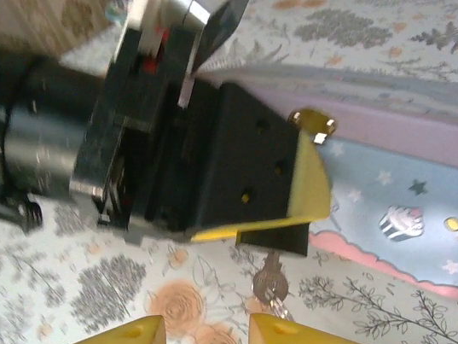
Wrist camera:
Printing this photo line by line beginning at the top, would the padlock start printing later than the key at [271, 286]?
No.
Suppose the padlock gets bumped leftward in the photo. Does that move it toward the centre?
Yes.
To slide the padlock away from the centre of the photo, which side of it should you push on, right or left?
Left.
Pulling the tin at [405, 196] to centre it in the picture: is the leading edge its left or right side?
Left.
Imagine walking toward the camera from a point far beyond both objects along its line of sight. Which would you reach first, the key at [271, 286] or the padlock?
The key.
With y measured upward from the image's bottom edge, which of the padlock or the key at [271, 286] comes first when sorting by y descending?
The padlock.
